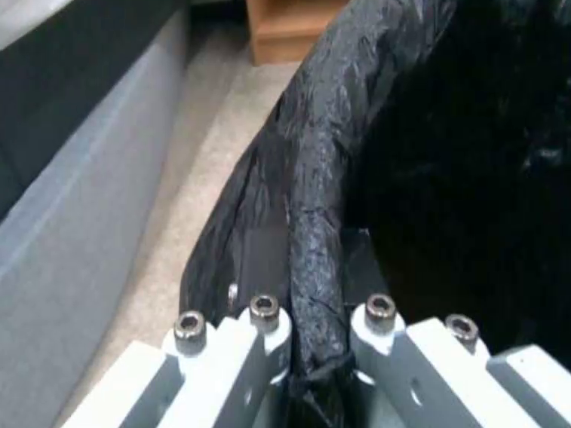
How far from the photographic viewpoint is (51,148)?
44.0 cm

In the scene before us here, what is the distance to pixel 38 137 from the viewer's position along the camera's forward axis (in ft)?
1.37

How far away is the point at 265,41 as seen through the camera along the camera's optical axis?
96.2 cm

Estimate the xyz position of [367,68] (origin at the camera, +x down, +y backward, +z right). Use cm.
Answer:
(-3.7, -12.4, 2.7)

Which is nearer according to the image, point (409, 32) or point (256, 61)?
point (409, 32)

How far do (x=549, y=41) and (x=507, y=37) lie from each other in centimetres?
1.8

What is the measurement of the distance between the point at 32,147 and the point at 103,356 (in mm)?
219

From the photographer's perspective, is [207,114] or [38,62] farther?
[207,114]

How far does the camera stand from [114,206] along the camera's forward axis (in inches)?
20.50

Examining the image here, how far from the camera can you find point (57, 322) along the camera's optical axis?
0.41 meters

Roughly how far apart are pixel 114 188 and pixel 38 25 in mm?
189

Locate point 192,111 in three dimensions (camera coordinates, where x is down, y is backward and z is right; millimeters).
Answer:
(-187, -880, -225)

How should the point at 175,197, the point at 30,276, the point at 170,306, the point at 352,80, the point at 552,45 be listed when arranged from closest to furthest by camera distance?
1. the point at 352,80
2. the point at 552,45
3. the point at 30,276
4. the point at 170,306
5. the point at 175,197

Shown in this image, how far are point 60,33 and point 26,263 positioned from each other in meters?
0.21

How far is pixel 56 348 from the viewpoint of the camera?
1.354 ft

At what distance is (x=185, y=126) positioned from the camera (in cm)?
83.2

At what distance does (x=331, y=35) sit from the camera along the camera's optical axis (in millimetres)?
132

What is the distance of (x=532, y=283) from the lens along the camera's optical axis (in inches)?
7.89

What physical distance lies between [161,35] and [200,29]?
0.53 metres

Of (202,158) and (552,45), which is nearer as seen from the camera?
(552,45)

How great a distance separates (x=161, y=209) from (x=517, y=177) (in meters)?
0.58

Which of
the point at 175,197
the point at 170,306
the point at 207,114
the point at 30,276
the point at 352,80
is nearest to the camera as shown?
the point at 352,80

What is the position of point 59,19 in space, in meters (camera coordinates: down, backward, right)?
(-0.176, -0.430, -0.273)
